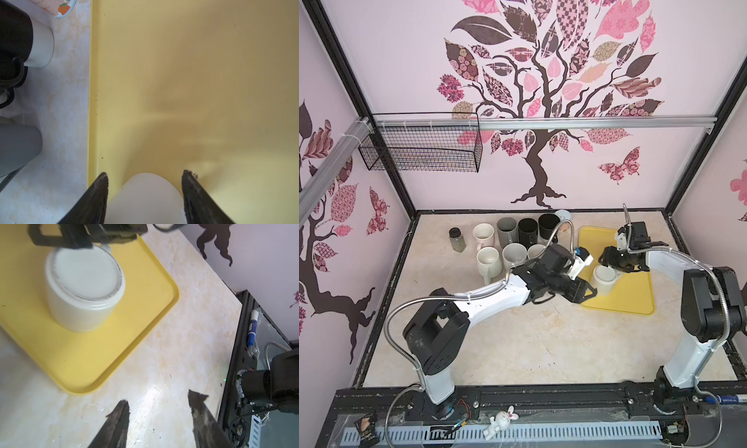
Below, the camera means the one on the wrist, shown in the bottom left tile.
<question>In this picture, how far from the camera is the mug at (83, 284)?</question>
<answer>6.4 inches.</answer>
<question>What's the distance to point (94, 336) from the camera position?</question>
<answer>9.4 inches.</answer>
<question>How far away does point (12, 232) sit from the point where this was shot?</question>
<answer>8.5 inches.</answer>
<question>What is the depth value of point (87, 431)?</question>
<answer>8.3 inches.</answer>
